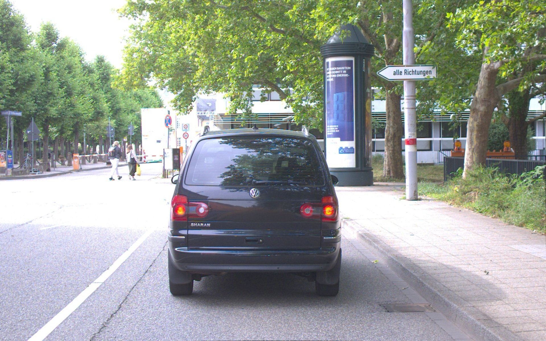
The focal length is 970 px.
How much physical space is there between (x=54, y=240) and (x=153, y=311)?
6771 millimetres

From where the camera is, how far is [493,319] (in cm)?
815

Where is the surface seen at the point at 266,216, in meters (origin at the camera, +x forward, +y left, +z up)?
(8.96, 0.04, -0.45)

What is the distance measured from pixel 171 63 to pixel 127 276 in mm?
37797

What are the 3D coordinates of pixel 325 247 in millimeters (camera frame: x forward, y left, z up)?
(8994, -504, -734)

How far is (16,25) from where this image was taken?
183ft

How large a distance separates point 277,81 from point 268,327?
4909 cm

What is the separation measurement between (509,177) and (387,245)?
8381 mm

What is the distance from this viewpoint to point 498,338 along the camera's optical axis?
7.39m

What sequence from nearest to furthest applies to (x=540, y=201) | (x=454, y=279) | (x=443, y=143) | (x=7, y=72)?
1. (x=454, y=279)
2. (x=540, y=201)
3. (x=7, y=72)
4. (x=443, y=143)

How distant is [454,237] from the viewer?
48.5 feet

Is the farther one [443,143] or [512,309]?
[443,143]

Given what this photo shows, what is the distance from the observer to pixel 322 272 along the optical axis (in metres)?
8.90

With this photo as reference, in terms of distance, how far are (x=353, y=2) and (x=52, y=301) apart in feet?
50.0

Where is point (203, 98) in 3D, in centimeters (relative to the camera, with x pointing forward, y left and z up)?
(5879, 406, 411)

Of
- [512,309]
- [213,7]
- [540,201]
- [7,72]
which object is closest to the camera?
[512,309]

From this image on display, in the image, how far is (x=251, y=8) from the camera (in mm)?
31794

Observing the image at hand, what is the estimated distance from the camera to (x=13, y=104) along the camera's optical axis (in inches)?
2023

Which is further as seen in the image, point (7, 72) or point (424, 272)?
point (7, 72)

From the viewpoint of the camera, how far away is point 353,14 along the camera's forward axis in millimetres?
23090

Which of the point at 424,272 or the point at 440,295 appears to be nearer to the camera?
the point at 440,295

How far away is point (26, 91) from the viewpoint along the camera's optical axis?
5481 cm

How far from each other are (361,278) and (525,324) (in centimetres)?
386
